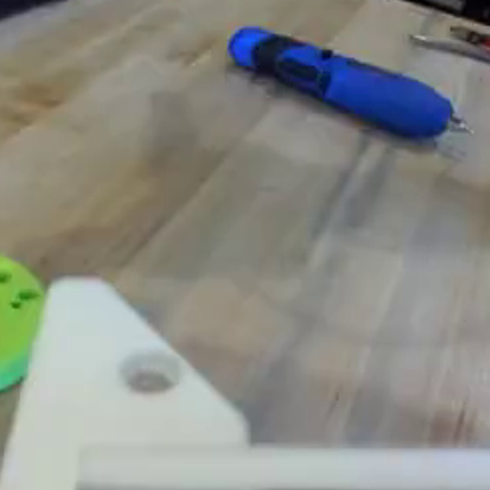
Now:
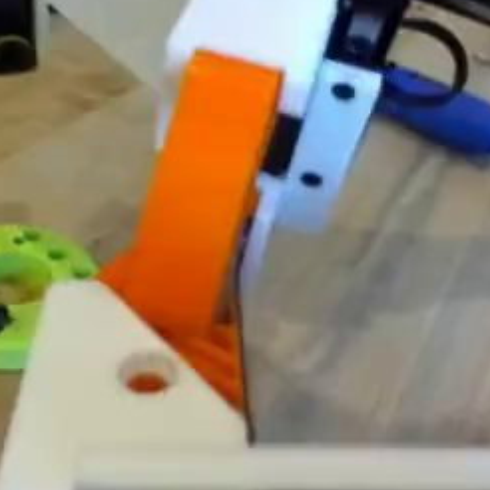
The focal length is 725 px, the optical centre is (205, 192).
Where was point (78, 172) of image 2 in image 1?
[19, 189]
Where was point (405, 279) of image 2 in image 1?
[355, 269]
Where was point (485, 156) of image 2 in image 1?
[425, 138]
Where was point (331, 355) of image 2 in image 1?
[287, 353]
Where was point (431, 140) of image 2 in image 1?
[372, 126]
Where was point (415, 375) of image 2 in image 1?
[370, 364]
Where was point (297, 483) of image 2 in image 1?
on the gripper
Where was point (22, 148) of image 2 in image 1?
out of view
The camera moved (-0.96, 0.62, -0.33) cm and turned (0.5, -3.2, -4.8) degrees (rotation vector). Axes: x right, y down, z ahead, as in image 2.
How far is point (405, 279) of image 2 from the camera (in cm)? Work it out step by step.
In image 1: (355, 269)
Lens distortion: small
Without the rotation = (355, 269) rotated by (-0.5, 3.2, 4.8) degrees = (391, 291)
Disparity in x = 391 - 405 = -14 px
Pixels from centre = 391 - 205 = 186 px
Depth = (focal length × move right - pixels from centre × move ahead) / disparity = (725 × (-0.96) - 186 × (-0.33)) / (-14) = (-696 - (-61.38)) / (-14) = -634.62 / (-14) = 45.3 cm
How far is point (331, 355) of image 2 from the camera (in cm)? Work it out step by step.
In image 1: (287, 353)
Lens distortion: small
Without the rotation = (287, 353) rotated by (-0.5, 3.2, 4.8) degrees = (314, 369)
Disparity in x = 314 - 331 = -17 px
Pixels from centre = 314 - 205 = 109 px
Depth = (focal length × move right - pixels from centre × move ahead) / disparity = (725 × (-0.96) - 109 × (-0.33)) / (-17) = (-696 - (-35.97)) / (-17) = -660.03 / (-17) = 38.8 cm
